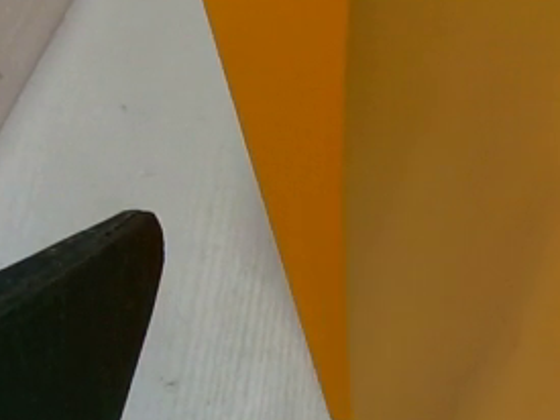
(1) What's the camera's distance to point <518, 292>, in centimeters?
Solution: Approximately 22.7 centimeters.
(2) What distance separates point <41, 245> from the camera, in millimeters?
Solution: Approximately 337 millimeters.
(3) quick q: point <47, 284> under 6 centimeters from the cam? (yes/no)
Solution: No.
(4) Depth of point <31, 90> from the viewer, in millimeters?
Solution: Approximately 362 millimeters.
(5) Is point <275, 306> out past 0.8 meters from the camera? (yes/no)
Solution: No.
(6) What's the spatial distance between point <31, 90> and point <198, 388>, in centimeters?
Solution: Approximately 14.9 centimeters.
